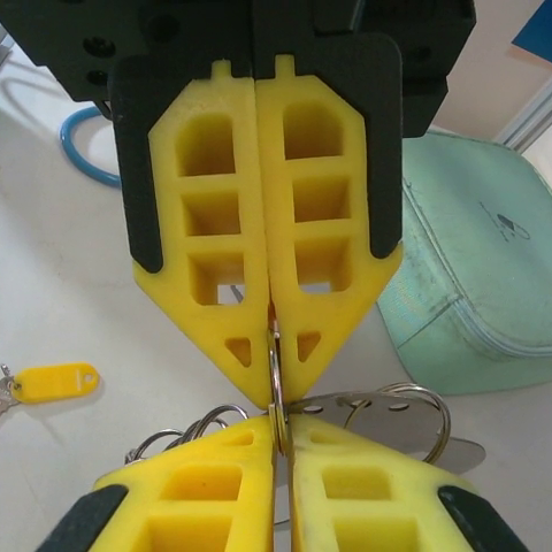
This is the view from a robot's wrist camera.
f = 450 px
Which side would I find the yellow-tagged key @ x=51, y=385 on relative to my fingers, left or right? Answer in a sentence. From the hand's current position, the yellow-tagged key @ x=51, y=385 is to the left.
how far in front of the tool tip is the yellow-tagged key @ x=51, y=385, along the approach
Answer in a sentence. The yellow-tagged key @ x=51, y=385 lies ahead of the gripper tips, along the gripper axis, by 5.7 inches.
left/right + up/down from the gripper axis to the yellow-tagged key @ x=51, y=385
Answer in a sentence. In the gripper frame, pointing the fingers straight at the yellow-tagged key @ x=51, y=385 calls for a shift of 5.5 inches to the left and 4.4 inches down.
